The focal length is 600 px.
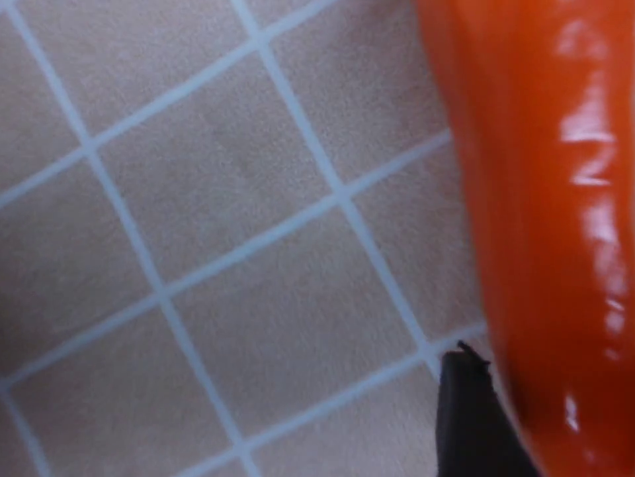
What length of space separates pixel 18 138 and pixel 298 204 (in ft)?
0.230

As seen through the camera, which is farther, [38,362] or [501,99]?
[38,362]

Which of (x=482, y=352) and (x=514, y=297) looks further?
(x=482, y=352)

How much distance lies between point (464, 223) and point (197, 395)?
0.232ft

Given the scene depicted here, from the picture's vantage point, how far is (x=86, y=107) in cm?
14.1

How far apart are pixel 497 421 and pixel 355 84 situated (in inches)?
2.95

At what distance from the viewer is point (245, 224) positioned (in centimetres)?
13.4

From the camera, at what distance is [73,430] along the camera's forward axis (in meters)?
0.142

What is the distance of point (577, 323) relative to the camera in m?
0.095

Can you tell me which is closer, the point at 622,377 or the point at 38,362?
the point at 622,377

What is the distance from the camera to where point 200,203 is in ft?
0.446

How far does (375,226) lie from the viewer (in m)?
0.128

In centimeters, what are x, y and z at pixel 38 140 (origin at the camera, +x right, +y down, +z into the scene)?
(-6.6, -2.3, 14.4)

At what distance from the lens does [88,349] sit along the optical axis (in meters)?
0.141

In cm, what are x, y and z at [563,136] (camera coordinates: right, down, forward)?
(3.7, -1.6, 9.0)

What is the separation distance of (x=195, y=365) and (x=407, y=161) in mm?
66

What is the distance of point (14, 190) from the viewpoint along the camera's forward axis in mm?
145
